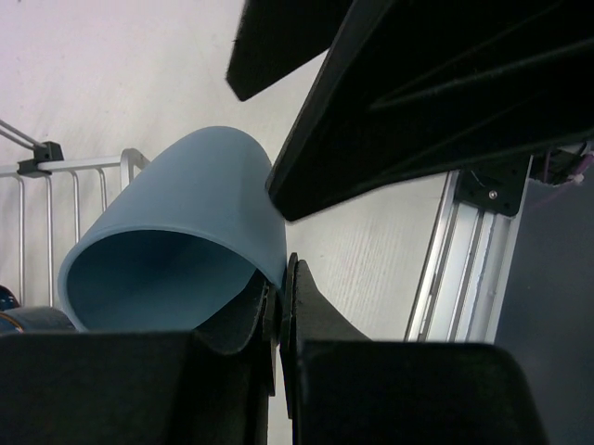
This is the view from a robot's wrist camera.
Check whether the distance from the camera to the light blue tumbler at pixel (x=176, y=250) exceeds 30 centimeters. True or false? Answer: False
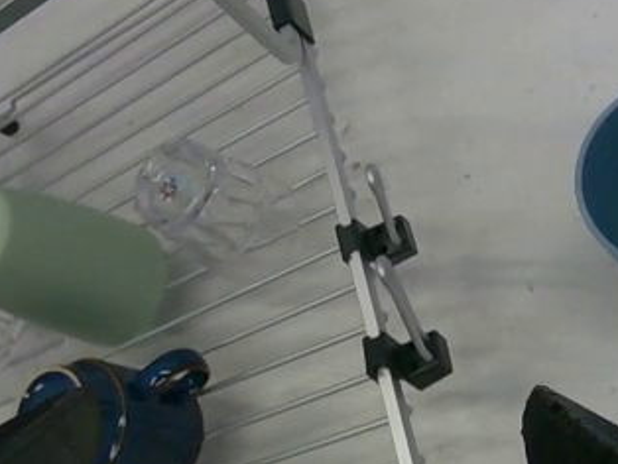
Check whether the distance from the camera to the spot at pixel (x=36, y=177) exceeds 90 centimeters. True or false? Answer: False
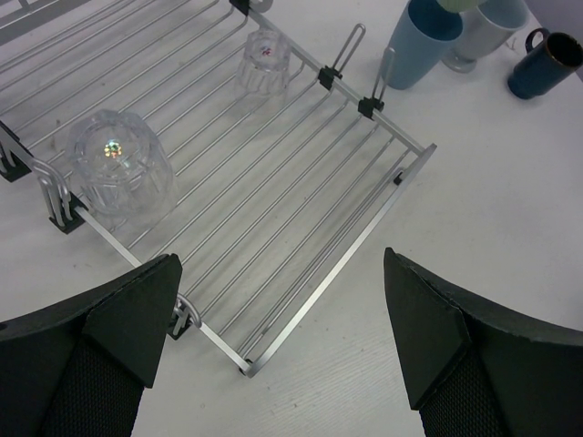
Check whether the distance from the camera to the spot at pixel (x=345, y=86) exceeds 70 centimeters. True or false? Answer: False
